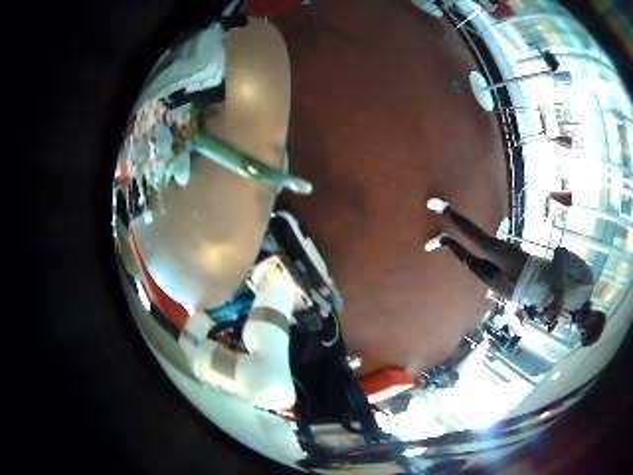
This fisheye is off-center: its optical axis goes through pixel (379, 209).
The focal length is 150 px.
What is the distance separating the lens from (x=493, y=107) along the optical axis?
1.62m

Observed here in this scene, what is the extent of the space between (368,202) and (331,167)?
385mm

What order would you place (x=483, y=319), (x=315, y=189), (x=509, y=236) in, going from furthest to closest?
(x=483, y=319)
(x=509, y=236)
(x=315, y=189)

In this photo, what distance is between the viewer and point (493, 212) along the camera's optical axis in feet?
6.25

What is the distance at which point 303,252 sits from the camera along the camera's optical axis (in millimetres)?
747

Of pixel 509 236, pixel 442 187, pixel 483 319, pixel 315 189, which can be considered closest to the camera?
pixel 315 189

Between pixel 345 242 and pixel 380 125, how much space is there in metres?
0.95

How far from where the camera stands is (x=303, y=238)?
0.81 metres

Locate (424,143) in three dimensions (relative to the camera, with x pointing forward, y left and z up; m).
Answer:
(1.239, -0.396, 0.593)

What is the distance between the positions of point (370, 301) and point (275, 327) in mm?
1323

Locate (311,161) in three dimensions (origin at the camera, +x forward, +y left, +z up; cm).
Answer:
(93.0, 47.1, 32.8)

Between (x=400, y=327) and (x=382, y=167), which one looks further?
(x=400, y=327)

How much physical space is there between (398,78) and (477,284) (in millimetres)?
3130

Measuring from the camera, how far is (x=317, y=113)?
87.7 centimetres

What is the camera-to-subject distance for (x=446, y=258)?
5.291 ft

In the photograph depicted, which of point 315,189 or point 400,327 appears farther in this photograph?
point 400,327

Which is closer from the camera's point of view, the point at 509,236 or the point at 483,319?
the point at 509,236

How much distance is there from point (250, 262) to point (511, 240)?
347.6 centimetres

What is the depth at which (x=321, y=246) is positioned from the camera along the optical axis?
3.441ft

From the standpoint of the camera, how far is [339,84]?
882 millimetres

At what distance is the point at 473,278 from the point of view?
2.02m

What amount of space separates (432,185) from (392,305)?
52.38 inches

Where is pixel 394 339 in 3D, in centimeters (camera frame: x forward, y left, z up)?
(159.7, -19.3, -177.1)
